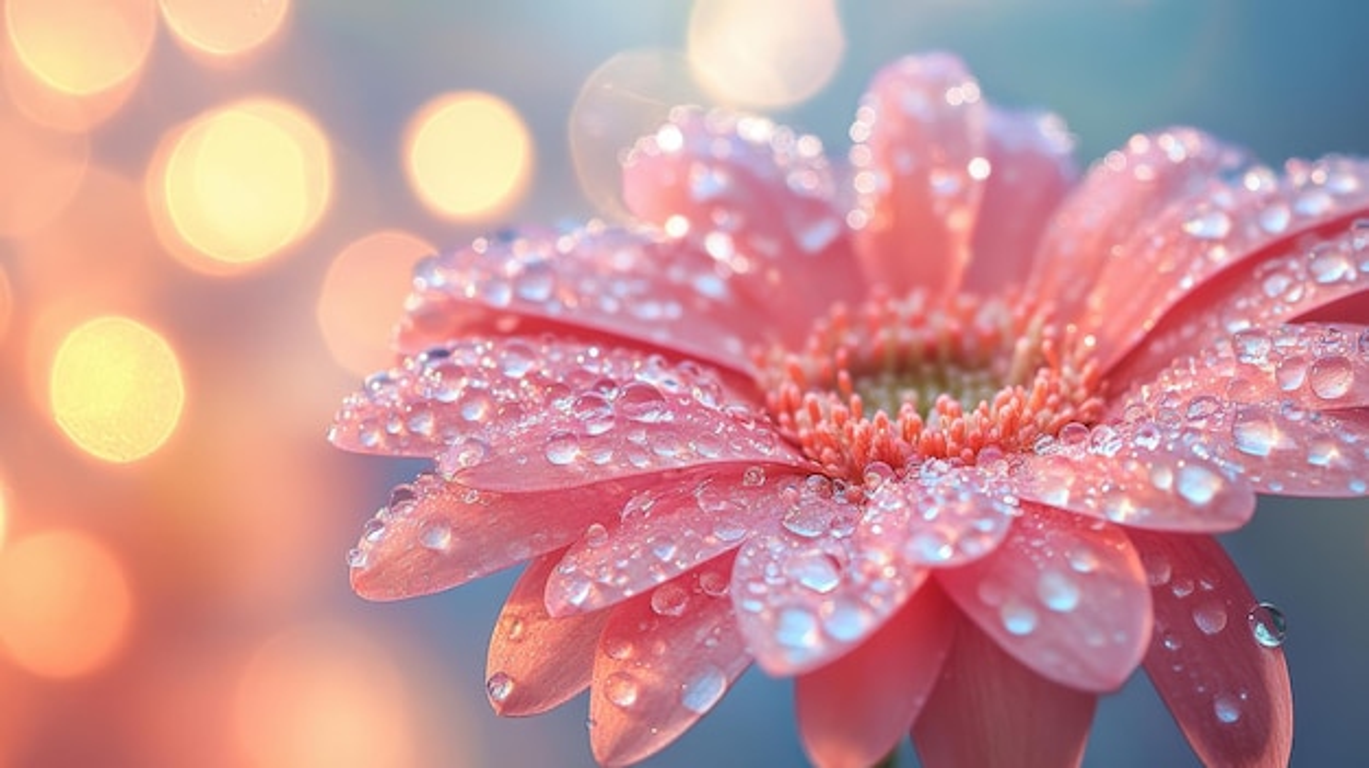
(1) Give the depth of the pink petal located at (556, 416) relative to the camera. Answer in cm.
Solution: 14.2
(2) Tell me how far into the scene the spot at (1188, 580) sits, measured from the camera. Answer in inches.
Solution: 5.2
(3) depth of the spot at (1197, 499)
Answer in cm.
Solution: 12.4
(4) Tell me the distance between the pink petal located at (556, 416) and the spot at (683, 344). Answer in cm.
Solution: 3.0
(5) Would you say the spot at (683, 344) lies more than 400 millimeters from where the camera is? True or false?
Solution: False.
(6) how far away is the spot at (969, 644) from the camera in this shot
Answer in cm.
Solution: 12.8
